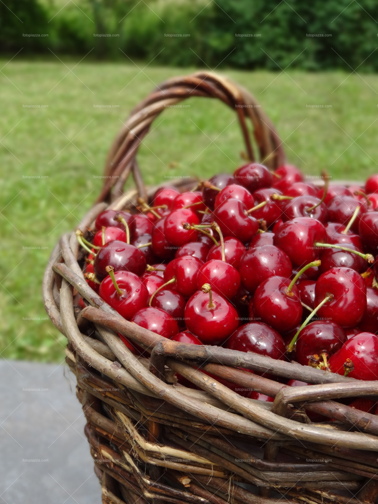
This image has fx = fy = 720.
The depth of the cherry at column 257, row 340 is two hundred eighty-five millimetres.
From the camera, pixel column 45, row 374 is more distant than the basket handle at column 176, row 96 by ninety-six millimetres.
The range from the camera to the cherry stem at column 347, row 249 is three hundred twenty-two millimetres.
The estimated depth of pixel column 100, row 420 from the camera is three hundred millimetres.
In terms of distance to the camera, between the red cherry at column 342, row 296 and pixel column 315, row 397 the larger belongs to the red cherry at column 342, row 296.
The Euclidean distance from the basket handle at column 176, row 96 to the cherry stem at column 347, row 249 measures one hundred forty-four millimetres.
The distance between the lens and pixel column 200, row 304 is two hundred ninety-nine millimetres.
